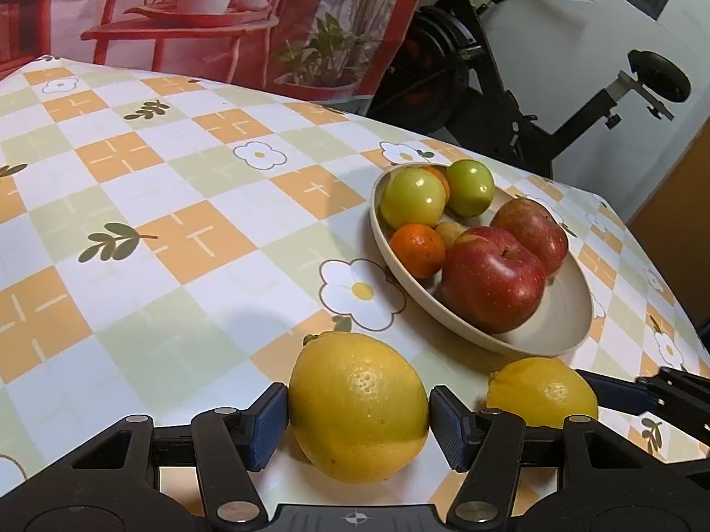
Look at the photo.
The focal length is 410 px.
the red apple located at (492, 284) width (real) (metres):
0.061
the red apple located at (492, 284) distance from lens (metres):
0.212
viewer distance to the exercise bike (metres):
1.221
the plate located at (558, 325) distance from viewpoint (metres):
0.284
